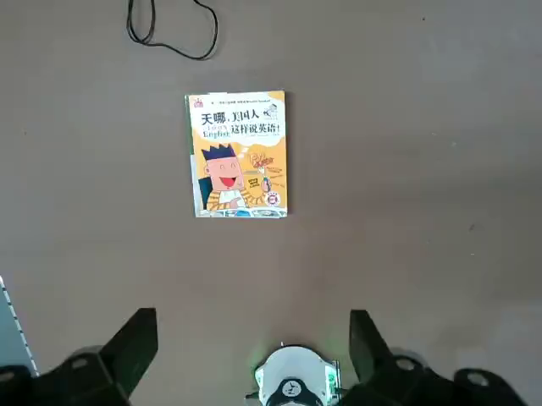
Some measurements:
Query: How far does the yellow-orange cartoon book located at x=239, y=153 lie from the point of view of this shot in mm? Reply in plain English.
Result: Approximately 619 mm.
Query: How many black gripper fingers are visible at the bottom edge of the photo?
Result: Two black gripper fingers are visible.
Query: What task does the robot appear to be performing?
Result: Possibly approaching an item to pick it up.
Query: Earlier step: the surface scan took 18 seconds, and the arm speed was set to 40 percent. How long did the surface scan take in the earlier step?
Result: The surface scan took 18 seconds.
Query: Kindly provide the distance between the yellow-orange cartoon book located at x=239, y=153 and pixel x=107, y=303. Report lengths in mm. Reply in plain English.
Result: 490 mm or so.
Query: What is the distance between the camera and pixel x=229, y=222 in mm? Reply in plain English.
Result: I'd say 689 mm.
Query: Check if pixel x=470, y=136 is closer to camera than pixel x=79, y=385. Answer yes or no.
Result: no
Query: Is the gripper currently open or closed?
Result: It is open.
